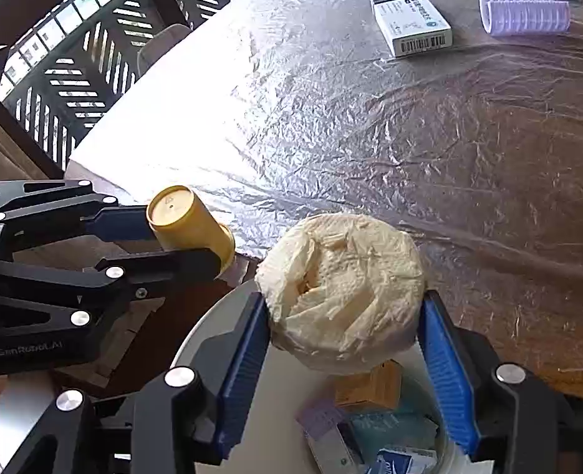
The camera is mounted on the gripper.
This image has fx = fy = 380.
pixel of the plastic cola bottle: can't see any plastic cola bottle
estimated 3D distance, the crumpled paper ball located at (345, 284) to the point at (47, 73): 1.330 m
